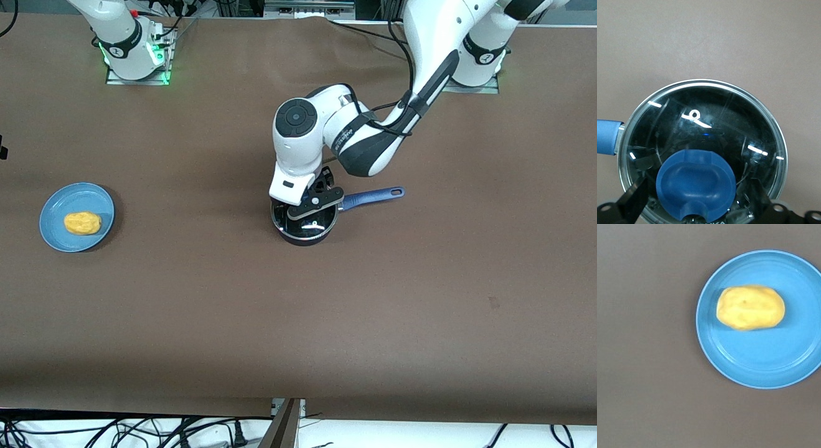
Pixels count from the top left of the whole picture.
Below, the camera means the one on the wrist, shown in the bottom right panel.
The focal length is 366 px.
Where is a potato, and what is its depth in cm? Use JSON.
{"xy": [749, 307], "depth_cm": 47.4}
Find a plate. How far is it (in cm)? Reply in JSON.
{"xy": [799, 348], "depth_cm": 54.0}
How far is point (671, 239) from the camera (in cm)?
51.4
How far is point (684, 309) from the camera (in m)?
0.536
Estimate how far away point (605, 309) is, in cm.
53.8
